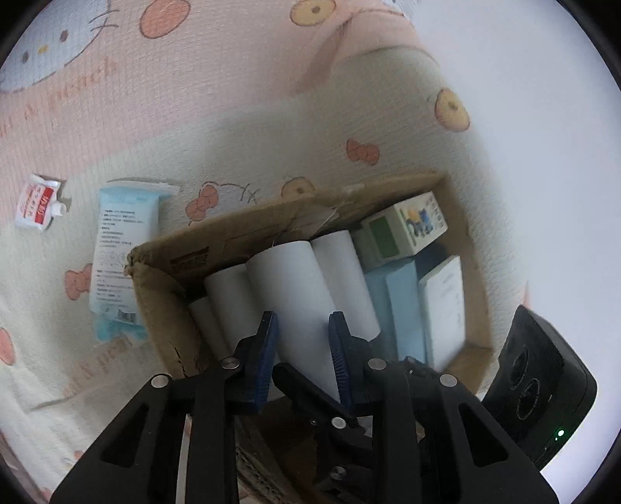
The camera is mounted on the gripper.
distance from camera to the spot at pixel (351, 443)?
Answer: Estimated at 9.6 centimetres.
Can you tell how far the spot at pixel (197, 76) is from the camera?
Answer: Approximately 23.2 centimetres.
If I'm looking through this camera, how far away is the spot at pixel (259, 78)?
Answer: 28.4 centimetres or so.
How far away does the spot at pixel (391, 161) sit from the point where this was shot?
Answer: 27.6 centimetres, roughly.
